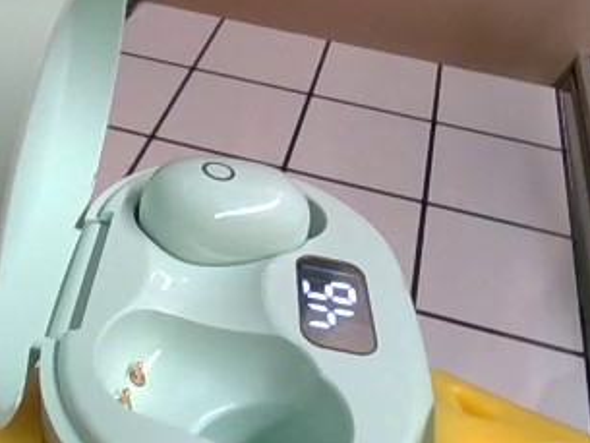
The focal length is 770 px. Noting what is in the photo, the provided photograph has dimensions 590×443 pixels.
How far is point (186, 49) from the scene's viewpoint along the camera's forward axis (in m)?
0.648

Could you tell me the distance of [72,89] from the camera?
3.75 inches

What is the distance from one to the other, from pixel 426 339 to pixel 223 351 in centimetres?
38.6

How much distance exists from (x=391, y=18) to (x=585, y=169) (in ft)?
0.790

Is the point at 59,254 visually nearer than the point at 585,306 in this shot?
Yes

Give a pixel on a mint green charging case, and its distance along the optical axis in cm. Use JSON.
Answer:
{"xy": [242, 385], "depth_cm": 8.1}

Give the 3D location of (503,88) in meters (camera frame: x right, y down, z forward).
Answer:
(0.177, -0.115, 0.668)

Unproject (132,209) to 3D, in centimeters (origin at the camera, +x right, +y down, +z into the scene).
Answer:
(-2.0, -0.1, 9.5)

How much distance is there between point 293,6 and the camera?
29.23 inches

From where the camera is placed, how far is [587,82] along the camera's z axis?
2.267 feet

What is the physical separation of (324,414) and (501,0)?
0.690 metres

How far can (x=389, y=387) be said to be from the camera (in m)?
0.078

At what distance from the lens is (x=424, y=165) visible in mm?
574

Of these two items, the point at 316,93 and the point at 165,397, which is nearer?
the point at 165,397

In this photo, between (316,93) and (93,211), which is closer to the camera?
(93,211)

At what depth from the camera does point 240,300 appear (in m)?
0.086

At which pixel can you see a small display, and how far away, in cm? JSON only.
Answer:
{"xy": [329, 302], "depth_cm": 8.7}

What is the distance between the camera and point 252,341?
81mm
